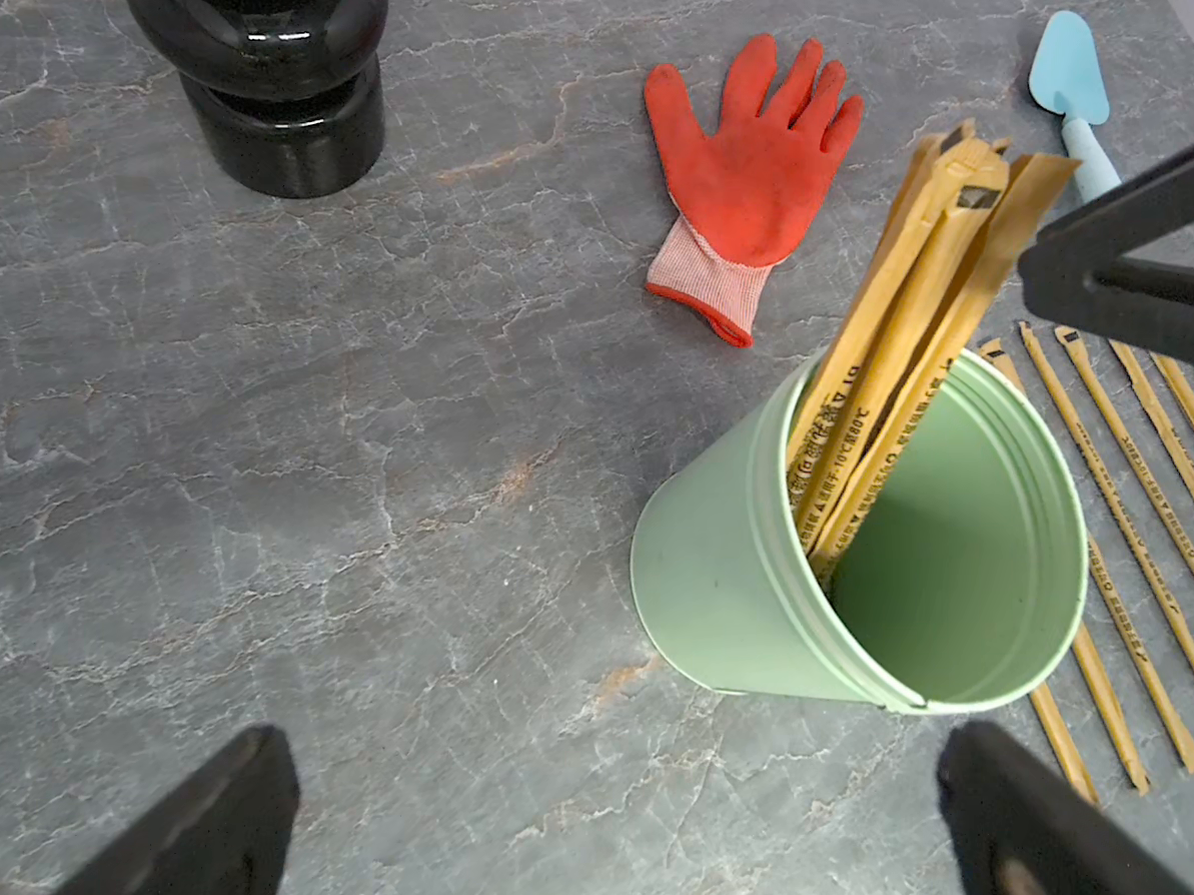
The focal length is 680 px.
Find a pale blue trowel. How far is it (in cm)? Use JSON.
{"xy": [1067, 79], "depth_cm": 52.7}
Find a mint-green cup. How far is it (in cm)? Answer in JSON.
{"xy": [953, 538], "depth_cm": 25.4}
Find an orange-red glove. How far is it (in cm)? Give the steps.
Location: (753, 175)
Edges: (654, 132), (815, 213)
Size in pixels = √((815 − 654)² + (213 − 132)²) = 180 px
Real size ≈ 11.0 cm
Distance = focal length × real size ÷ size in pixels = 680 × 11.0 ÷ 180 = 41.6 cm
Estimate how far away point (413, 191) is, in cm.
37.4
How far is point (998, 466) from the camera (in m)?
0.234
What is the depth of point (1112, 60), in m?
0.576
